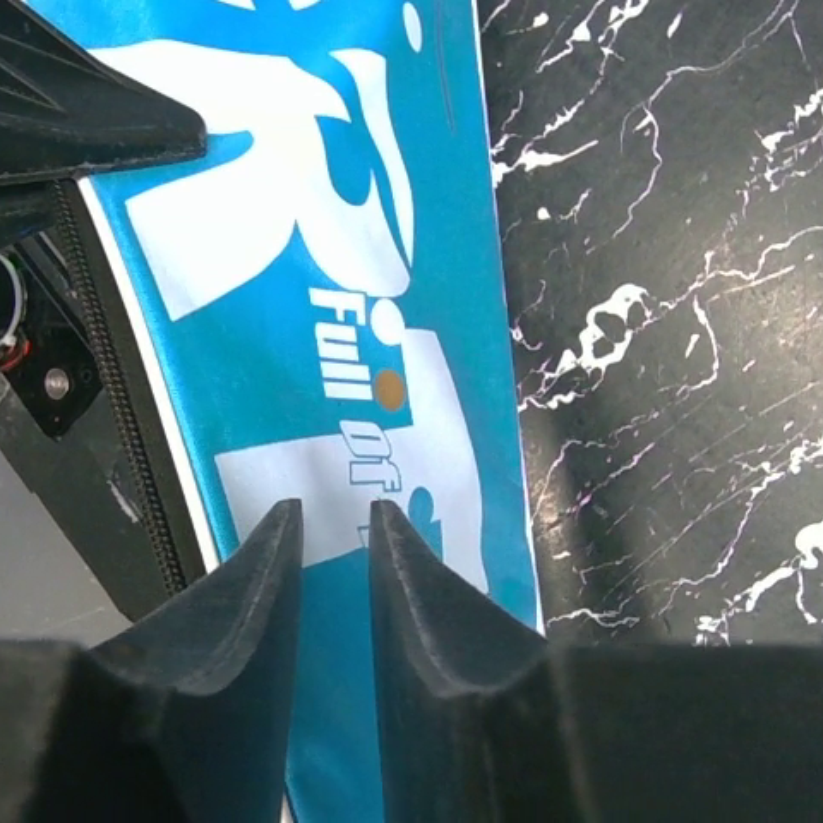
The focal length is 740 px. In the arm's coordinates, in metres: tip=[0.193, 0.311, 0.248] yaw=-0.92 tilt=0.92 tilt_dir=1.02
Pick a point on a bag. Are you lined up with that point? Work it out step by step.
Bag: at (302, 247)
Spot straight below the gripper: (430, 487)
Offset right in the picture ~ -0.026 m
Offset up in the picture ~ 0.062 m
Picture right, in the arm's axes = (cos(yaw), sin(yaw)) = (cos(-0.92), sin(-0.92)) = (0.606, -0.796)
Picture up, in the arm's axes = (-sin(yaw), cos(yaw)) = (0.796, 0.606)
Move = offset right * picture right + offset up * picture up = -0.026 * (0.606, -0.796) + 0.062 * (0.796, 0.606) = (0.034, 0.058) m
New position = tip + move = (0.193, 0.311) + (0.034, 0.058) = (0.227, 0.369) m
Distance to move = sqrt(0.034**2 + 0.058**2) = 0.067 m
Lined up (within 0.02 m)? 0.067 >= 0.02, so no
